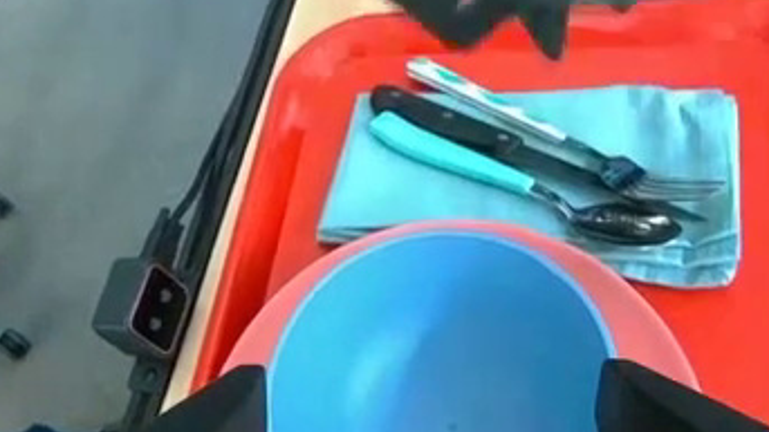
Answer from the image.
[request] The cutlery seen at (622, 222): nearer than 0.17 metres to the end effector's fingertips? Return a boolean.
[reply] False
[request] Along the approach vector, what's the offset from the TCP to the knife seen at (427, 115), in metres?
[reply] Looking down the gripper's axis, the fingertips are behind the knife seen at (427, 115) by 0.369 metres.
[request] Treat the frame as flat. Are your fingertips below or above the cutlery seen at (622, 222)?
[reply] The fingertips appear below the cutlery seen at (622, 222) in the frame.
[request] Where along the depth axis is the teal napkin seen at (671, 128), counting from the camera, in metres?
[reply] The range from the camera to the teal napkin is 0.415 metres.
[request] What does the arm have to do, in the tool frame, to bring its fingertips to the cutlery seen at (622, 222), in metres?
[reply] The fingertips will meet the cutlery seen at (622, 222) after a gripper-frame move of 0.128 metres right, 0.060 metres down and 0.280 metres forward.
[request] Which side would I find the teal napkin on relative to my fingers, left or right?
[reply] To line up with the teal napkin, the gripper must shift right.
